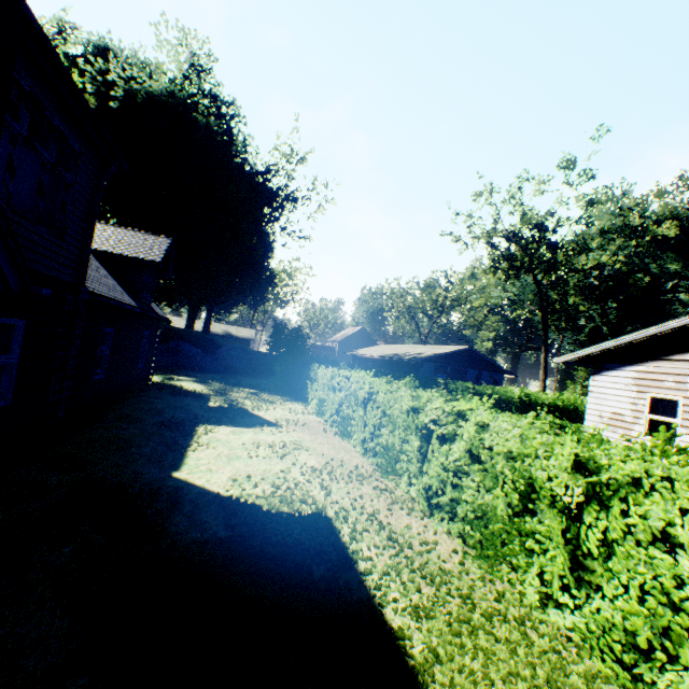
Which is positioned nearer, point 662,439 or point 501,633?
point 501,633

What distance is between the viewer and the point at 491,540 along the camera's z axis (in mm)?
5461

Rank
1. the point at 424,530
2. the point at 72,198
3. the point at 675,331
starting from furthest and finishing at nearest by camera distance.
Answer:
the point at 675,331, the point at 72,198, the point at 424,530

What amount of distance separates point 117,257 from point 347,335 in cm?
6545

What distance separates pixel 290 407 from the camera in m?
17.2

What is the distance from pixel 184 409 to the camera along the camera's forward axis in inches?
509

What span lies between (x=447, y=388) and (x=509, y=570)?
2153 cm

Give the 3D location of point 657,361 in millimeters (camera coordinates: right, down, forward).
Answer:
(10858, 579, 11961)

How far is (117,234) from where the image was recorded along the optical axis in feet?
48.4

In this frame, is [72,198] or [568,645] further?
[72,198]

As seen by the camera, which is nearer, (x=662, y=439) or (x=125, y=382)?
(x=662, y=439)

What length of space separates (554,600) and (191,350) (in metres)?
28.5

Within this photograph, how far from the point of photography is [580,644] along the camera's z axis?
400cm

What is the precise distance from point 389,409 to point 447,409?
2.28 metres

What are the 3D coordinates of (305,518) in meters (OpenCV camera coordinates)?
(-0.67, 2.98, 5.91)

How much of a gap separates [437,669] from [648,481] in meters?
3.13

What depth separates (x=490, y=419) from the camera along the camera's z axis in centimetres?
665

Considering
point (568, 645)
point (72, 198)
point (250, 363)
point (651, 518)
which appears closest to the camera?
point (651, 518)

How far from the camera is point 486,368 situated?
36.0m

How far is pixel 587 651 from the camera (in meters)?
3.88

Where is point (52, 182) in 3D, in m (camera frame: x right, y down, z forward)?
(-6.91, -3.83, 8.15)

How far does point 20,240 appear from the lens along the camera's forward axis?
6.02m

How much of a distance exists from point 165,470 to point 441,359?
1198 inches
